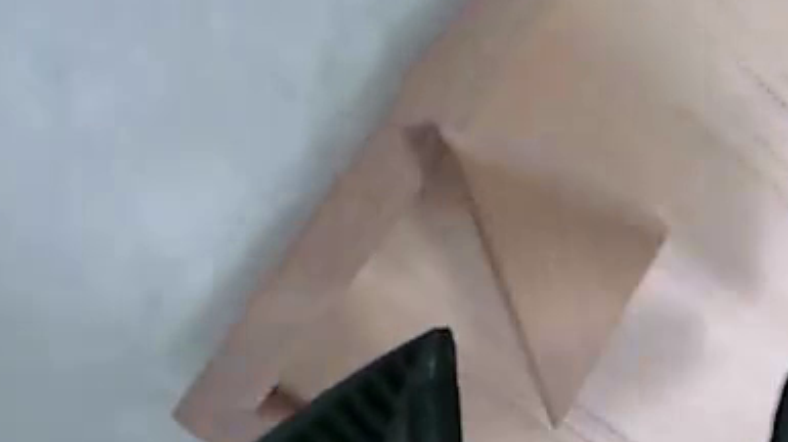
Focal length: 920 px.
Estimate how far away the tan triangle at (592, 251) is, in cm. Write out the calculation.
True span ≈ 2.5 cm
Edge pixels: (501, 286), (660, 226)
Span in the image = √((660 − 501)² + (286 − 226)²) = 170 px
Distance = focal length × true span ÷ span in the image = 920 × 2.5 ÷ 170 = 13.5 cm
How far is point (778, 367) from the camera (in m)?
0.141
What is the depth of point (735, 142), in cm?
13.1
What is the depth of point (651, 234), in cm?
13.4
